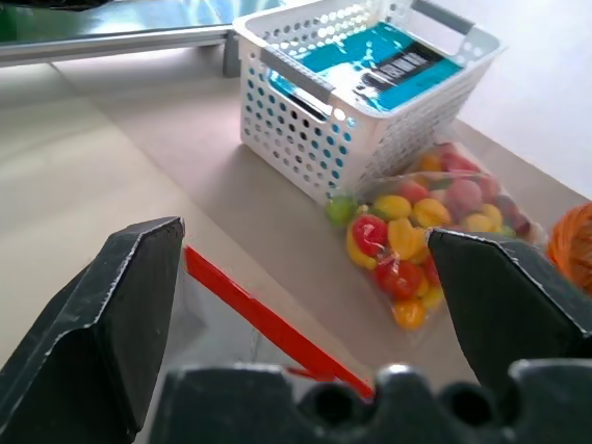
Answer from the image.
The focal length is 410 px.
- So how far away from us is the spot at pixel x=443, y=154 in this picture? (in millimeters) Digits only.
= 443
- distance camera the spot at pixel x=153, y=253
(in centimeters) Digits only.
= 8
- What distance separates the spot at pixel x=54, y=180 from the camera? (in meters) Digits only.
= 0.37
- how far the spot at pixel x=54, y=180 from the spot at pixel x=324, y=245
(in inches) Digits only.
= 10
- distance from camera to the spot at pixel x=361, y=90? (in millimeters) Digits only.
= 404
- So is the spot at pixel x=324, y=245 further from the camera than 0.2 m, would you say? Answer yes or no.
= yes
